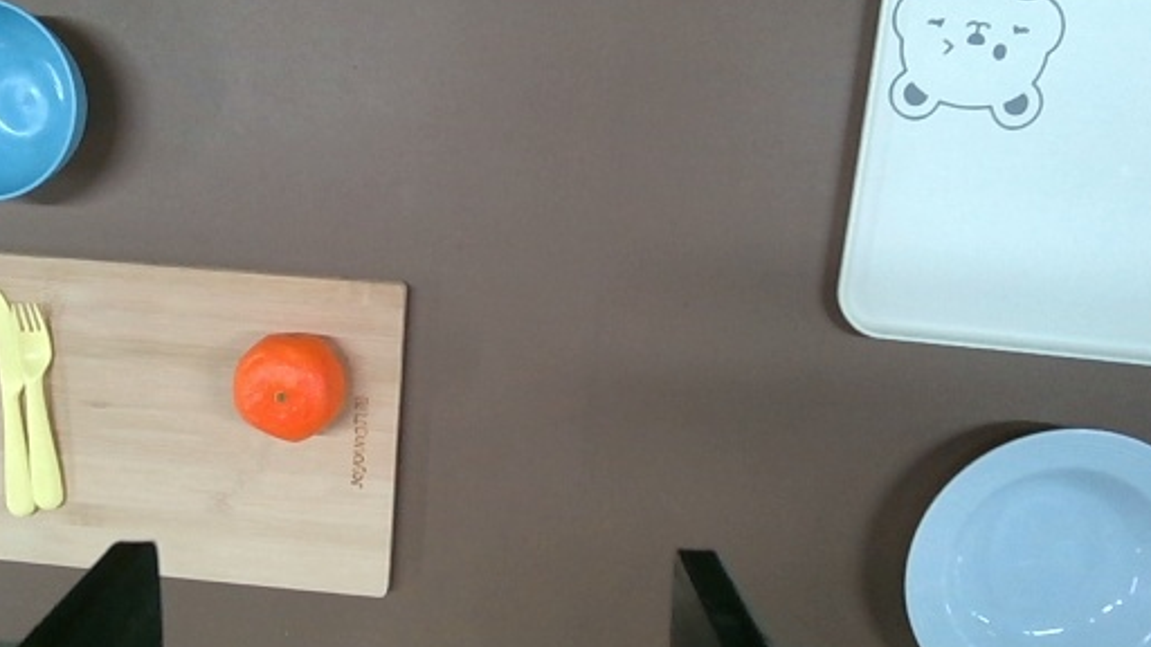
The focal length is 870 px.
- A slot cut to match the width of the small round bright orange fruit at (293, 383) is used for the pale wooden cutting board at (243, 506). Is the slot too wide or too narrow for it?
= too narrow
- The pale wooden cutting board at (243, 506) is smaller than the small round bright orange fruit at (293, 383) in real life: false or true?
= false
- Turning the camera which way, right or left, would succeed in moving the pale wooden cutting board at (243, 506) toward the centre of the frame?
= left
- If the right half of the photo were blacked out, could you still see the pale wooden cutting board at (243, 506)?
= yes
- To centre the plate at (1046, 556), which direction would be productive to pan, left or right?
= right
